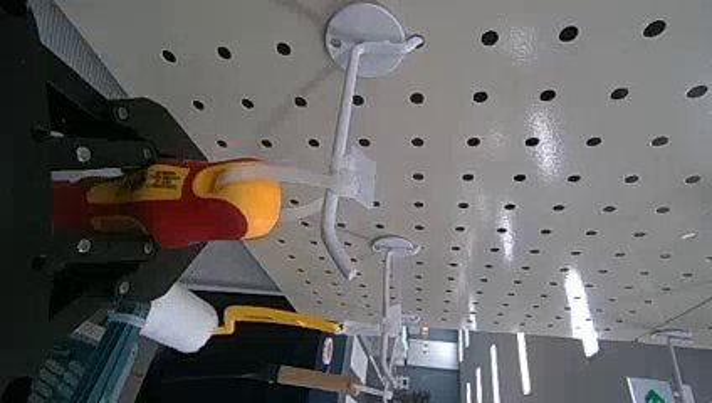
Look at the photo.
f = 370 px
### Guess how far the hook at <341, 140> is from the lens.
~12.1 cm

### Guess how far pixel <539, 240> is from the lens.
~26.1 cm

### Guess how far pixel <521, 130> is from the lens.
~17.9 cm

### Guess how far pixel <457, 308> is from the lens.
~39.4 cm

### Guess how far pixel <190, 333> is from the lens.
~28.0 cm

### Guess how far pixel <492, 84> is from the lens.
~16.1 cm

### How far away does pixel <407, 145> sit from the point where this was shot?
~19.8 cm

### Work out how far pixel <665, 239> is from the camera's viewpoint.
~24.0 cm

